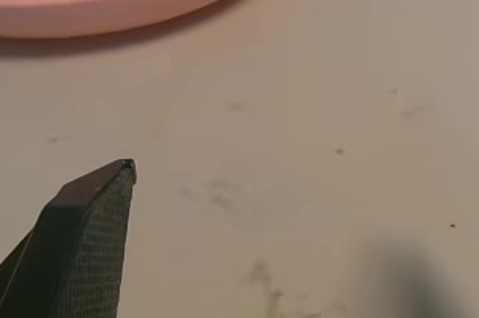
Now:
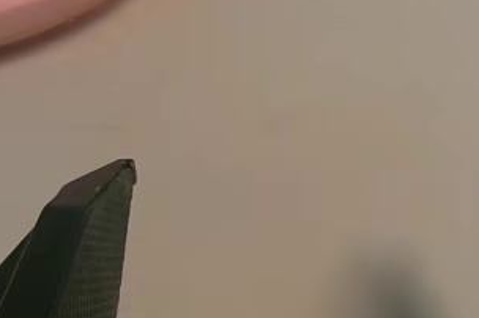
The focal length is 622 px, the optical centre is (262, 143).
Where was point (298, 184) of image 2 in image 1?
[435, 169]
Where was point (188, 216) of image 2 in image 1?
[328, 194]
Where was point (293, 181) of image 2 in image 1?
[429, 166]
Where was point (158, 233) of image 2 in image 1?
[300, 210]
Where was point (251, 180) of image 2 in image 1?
[386, 163]
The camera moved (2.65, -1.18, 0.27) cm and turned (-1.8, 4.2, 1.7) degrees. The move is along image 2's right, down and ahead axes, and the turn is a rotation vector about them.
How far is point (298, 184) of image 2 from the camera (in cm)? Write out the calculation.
Match in image 1: (435, 169)
Lens distortion: small
Corrected for the turn = (435, 169) rotated by (1.8, -4.2, -1.7) degrees = (387, 145)
Shift in x = 387 − 298 = 89 px
Pixels from centre = 387 − 262 = 125 px
Depth = (focal length × move right − pixels from centre × move ahead) / shift = (622 × 2.65 − 125 × 0.27) / 89 = (1648.3 − 33.75) / 89 = 1614.55 / 89 = 18.1 cm
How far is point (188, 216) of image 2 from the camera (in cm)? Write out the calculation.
Match in image 1: (328, 194)
Lens distortion: small
Corrected for the turn = (328, 194) rotated by (1.8, -4.2, -1.7) degrees = (283, 173)
Shift in x = 283 − 188 = 95 px
Pixels from centre = 283 − 262 = 21 px
Depth = (focal length × move right − pixels from centre × move ahead) / shift = (622 × 2.65 − 21 × 0.27) / 95 = (1648.3 − 5.67) / 95 = 1642.63 / 95 = 17.3 cm
